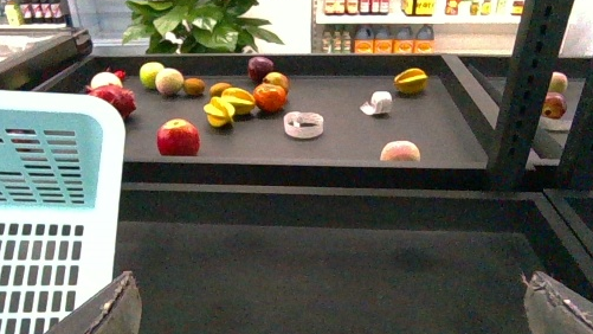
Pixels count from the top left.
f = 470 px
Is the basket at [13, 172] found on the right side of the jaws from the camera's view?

No.

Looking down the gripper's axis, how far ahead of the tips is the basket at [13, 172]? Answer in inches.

11.9

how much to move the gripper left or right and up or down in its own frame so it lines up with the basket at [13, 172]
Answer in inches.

10.2 left / 5.7 down

